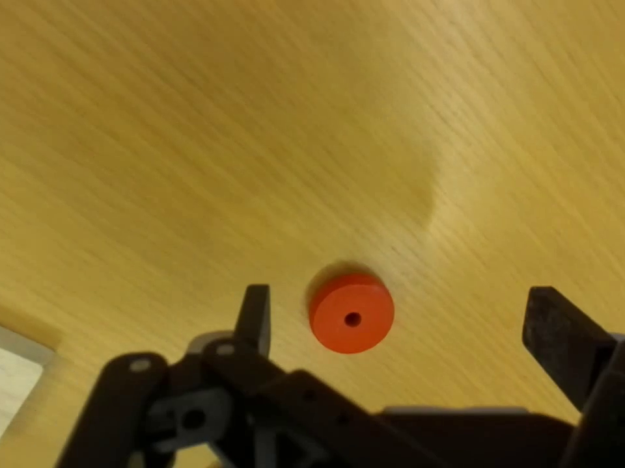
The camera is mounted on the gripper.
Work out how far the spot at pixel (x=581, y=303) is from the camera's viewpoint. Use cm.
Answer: 22.6 cm
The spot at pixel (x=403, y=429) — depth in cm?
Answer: 8.9 cm
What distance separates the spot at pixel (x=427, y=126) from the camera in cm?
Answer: 18.5 cm
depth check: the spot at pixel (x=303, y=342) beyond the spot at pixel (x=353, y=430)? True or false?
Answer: true
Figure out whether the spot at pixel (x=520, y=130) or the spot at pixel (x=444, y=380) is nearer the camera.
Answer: the spot at pixel (x=520, y=130)
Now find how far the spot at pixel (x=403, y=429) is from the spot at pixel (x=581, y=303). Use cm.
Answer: 17.6 cm
